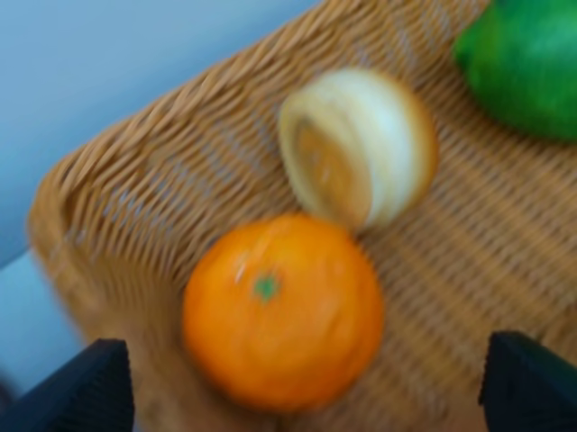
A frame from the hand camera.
Prompt: Now determine: the surface at 469,366 or the surface at 93,90, which is farther from the camera?
Response: Looks like the surface at 93,90.

Prompt: Tell me how far into the scene the surface at 50,361 sits, measured from the camera. I need it in cm.
Response: About 26.5 centimetres from the camera.

Prompt: How far does the camera sit from the surface at 20,29 (cm)?
Response: I'd estimate 24.4 centimetres.

